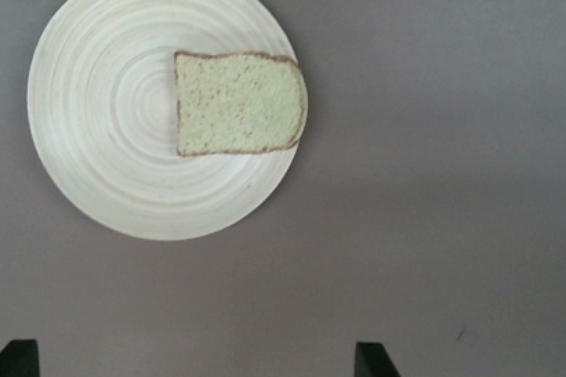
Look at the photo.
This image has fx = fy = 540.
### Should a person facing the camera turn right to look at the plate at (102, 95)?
yes

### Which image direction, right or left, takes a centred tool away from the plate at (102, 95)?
right

